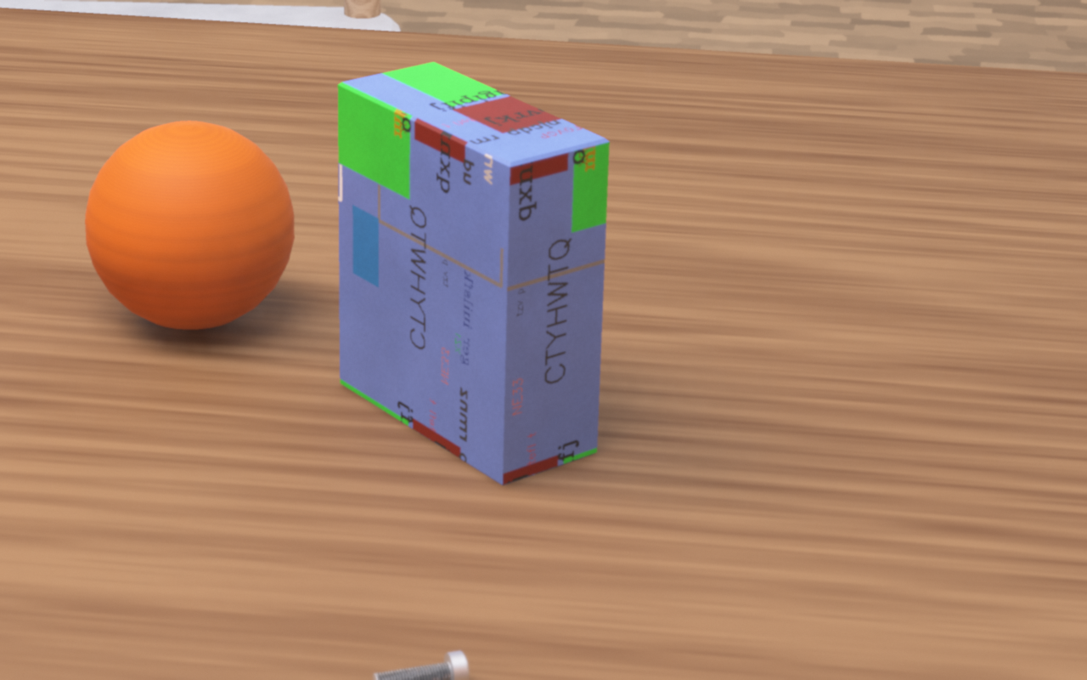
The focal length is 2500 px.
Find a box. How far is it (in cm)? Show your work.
Pixel: (471, 268)
Edges: (473, 80), (473, 467)
Size in the image = 467 - 80 = 387 px
Physical size ≈ 9.6 cm
Distance = focal length · physical size / size in the image = 2500 · 9.6 / 387 = 62.0 cm
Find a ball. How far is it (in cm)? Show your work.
Pixel: (189, 225)
Edges: (115, 151), (263, 299)
Size in the image = √((263 - 115)² + (299 - 151)²) = 209 px
Physical size ≈ 5.6 cm
Distance = focal length · physical size / size in the image = 2500 · 5.6 / 209 = 67.0 cm
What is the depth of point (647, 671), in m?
0.536
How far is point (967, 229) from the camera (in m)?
0.772
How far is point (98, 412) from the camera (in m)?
0.641
